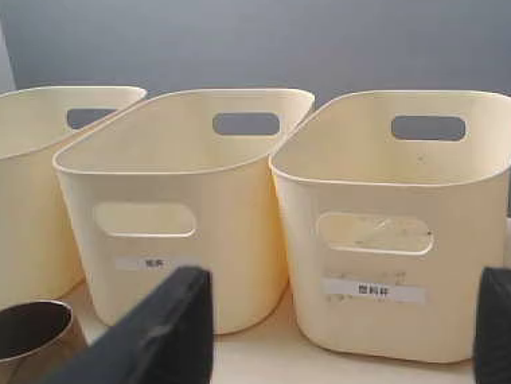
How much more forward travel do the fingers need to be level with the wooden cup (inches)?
around 8.5 inches
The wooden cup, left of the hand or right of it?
left
